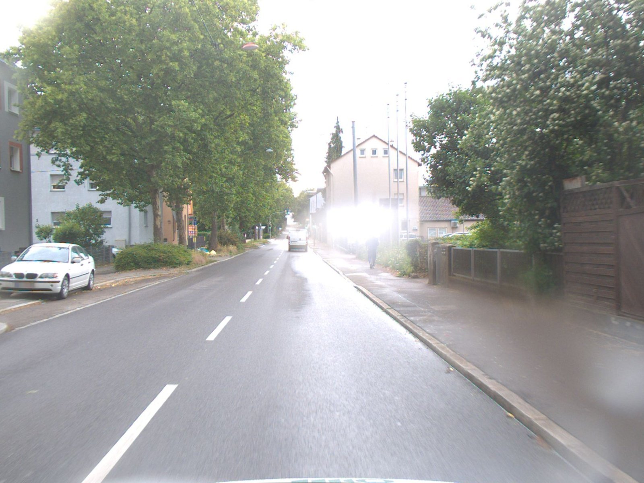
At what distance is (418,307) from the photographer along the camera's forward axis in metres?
13.7

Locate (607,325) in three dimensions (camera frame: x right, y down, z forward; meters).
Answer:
(4.09, 1.15, 9.40)

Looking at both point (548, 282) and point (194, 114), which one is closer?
point (548, 282)

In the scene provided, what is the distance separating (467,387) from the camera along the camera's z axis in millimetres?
6754

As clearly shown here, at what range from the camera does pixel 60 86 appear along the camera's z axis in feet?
89.2

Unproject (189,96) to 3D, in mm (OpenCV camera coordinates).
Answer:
(-5865, -6124, 28654)

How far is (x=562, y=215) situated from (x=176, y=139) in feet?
64.6

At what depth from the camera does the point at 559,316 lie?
438 inches

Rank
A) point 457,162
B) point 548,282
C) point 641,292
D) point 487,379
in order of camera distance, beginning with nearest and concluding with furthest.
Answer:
point 487,379
point 641,292
point 548,282
point 457,162

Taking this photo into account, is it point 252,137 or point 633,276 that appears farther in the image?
point 252,137

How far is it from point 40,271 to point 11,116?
1944 centimetres

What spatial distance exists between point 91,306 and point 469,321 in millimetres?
8253

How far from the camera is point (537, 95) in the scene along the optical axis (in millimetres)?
10056

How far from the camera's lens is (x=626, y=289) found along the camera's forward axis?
9036 mm

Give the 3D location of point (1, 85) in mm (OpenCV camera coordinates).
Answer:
(-15833, -7328, 31775)

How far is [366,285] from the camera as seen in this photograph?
20345 millimetres

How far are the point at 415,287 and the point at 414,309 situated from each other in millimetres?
5815

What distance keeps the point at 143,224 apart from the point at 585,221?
4212 centimetres

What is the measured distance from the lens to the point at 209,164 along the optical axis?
119ft

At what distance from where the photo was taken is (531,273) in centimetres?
1223

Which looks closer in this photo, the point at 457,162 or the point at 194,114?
the point at 457,162

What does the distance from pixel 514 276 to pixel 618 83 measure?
15.7 feet

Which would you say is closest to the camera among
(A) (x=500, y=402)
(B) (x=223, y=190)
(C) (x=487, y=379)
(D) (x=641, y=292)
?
(A) (x=500, y=402)
